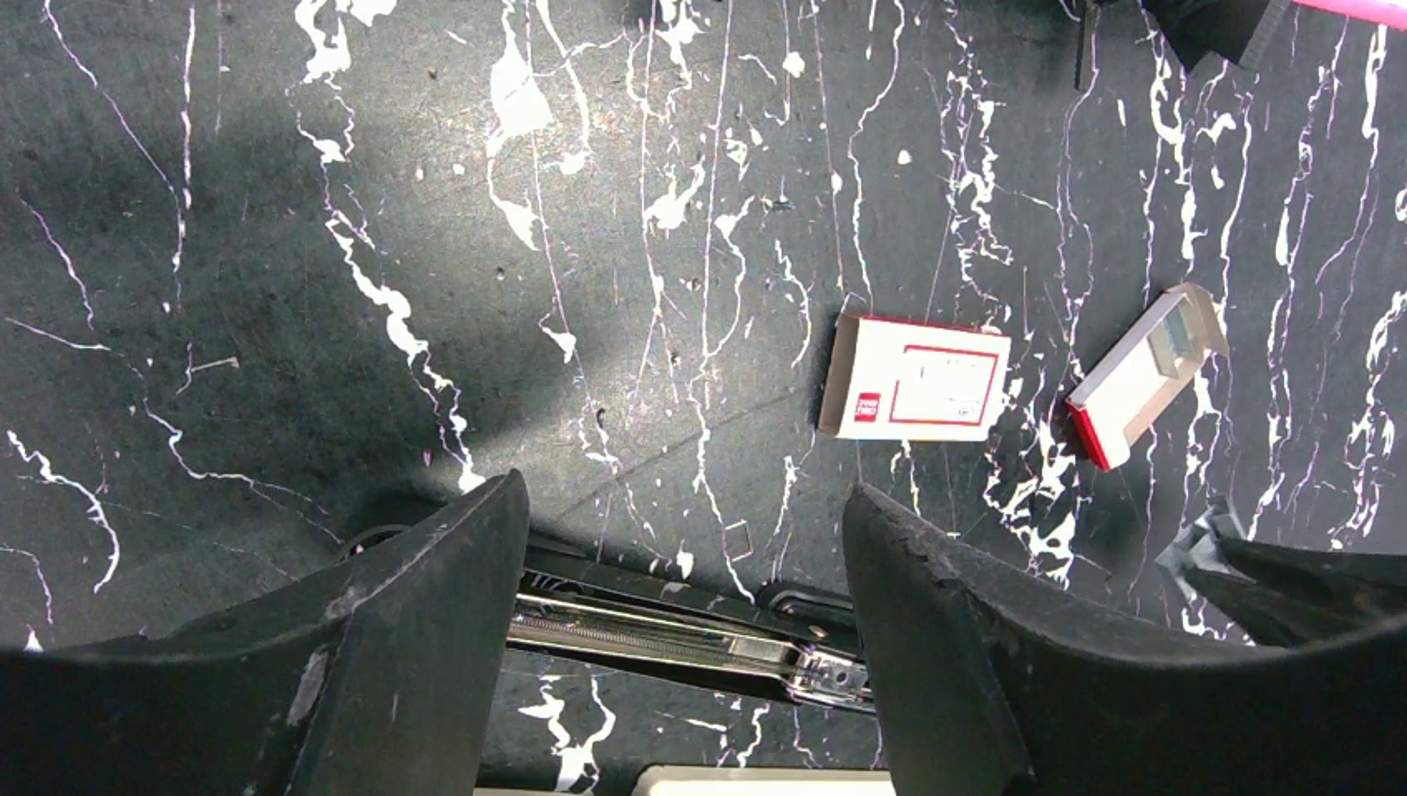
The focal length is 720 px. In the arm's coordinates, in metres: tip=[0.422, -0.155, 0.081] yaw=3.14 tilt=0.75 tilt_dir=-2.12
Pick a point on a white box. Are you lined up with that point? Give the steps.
White box: at (916, 380)
Where the gripper would land if lowered straight down: (585, 416)
Offset right in the image: about 0.110 m
Offset up in the image: about 0.003 m
Image right, in the arm's axes = (cos(yaw), sin(yaw)) = (cos(3.14), sin(3.14)) = (-1.000, 0.002)
Image up, in the arm's axes = (-sin(yaw), cos(yaw)) = (-0.002, -1.000)
Move = offset right * image right + offset up * image up = 0.110 * (-1.000, 0.002) + 0.003 * (-0.002, -1.000) = (-0.110, -0.003) m
New position = tip + move = (0.422, -0.155) + (-0.110, -0.003) = (0.312, -0.158) m
Length of the move = sqrt((-0.110)^2 + (-0.003)^2) = 0.110 m
Lined up (within 0.02 m)? 0.110 >= 0.02, so no
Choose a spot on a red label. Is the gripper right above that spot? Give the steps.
Red label: at (866, 407)
Where the gripper would land if lowered straight down: (585, 416)
Offset right in the image: about 0.090 m
Offset up in the image: about -0.004 m
Image right, in the arm's axes = (cos(yaw), sin(yaw)) = (cos(3.14), sin(3.14)) = (-1.000, 0.002)
Image up, in the arm's axes = (-sin(yaw), cos(yaw)) = (-0.002, -1.000)
Move = offset right * image right + offset up * image up = 0.090 * (-1.000, 0.002) + (-0.004) * (-0.002, -1.000) = (-0.090, 0.004) m
New position = tip + move = (0.422, -0.155) + (-0.090, 0.004) = (0.332, -0.151) m
Length of the move = sqrt((-0.090)^2 + 0.004^2) = 0.090 m
Lined up (within 0.02 m)? 0.090 >= 0.02, so no
